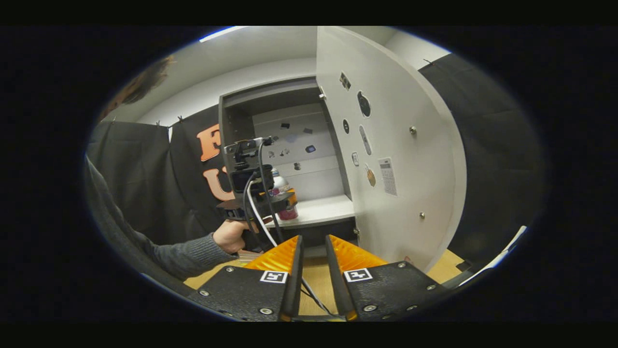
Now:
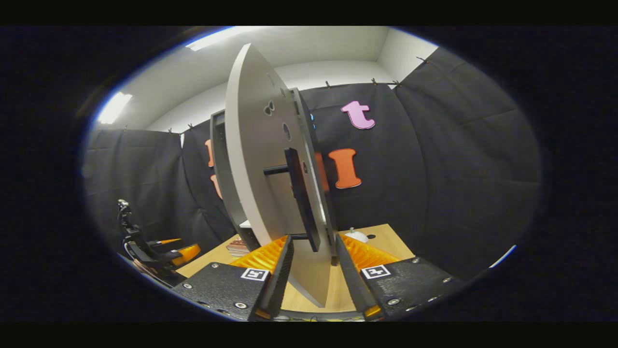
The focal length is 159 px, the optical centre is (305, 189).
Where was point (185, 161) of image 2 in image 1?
[173, 156]
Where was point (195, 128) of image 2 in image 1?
[185, 120]
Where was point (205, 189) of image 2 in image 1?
[197, 187]
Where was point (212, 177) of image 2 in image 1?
[207, 172]
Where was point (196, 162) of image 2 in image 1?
[186, 157]
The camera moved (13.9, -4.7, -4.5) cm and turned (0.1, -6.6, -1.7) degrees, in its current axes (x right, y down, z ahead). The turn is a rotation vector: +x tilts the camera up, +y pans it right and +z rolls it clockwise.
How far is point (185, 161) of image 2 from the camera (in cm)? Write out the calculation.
Same point in image 1: (173, 156)
Lens distortion: too large to triangulate
Depth ≈ 121.4 cm
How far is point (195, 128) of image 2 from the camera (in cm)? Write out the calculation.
Same point in image 1: (185, 120)
Lens distortion: too large to triangulate
Depth ≈ 121.0 cm
